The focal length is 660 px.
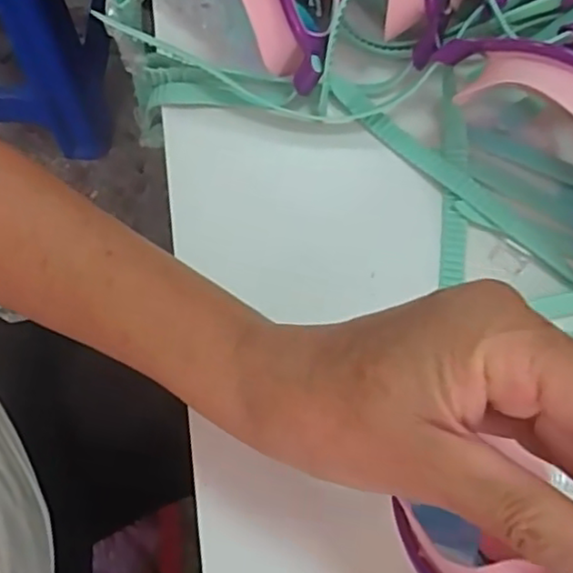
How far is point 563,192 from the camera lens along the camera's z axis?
35.6cm

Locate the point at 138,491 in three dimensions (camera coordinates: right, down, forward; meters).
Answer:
(-0.123, 0.170, 0.532)

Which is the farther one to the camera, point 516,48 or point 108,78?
point 108,78

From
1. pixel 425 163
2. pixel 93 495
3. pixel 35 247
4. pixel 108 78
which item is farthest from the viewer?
pixel 108 78

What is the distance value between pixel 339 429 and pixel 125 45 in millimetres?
251

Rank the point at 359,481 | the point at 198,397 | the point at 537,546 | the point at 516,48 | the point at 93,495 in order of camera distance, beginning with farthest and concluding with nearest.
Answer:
the point at 93,495 → the point at 516,48 → the point at 198,397 → the point at 359,481 → the point at 537,546

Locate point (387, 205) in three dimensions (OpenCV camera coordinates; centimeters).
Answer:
(5.2, -4.3, 35.7)

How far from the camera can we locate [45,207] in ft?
0.926

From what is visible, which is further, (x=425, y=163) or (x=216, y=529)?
(x=425, y=163)

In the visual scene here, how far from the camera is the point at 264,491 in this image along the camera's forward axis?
290 mm

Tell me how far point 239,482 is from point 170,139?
0.188 m

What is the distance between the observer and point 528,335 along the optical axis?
0.186 meters

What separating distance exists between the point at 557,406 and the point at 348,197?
0.196m

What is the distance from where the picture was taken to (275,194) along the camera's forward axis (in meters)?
0.365

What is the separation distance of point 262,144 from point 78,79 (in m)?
0.813

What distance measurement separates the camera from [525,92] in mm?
371

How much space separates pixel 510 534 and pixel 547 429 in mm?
32

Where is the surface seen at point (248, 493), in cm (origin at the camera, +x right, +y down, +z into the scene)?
(-1.7, 9.2, 29.0)

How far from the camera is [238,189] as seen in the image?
365mm

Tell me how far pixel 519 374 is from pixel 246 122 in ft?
0.748

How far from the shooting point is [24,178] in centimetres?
29.2

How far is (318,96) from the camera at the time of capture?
364 millimetres

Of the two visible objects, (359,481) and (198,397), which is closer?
(359,481)
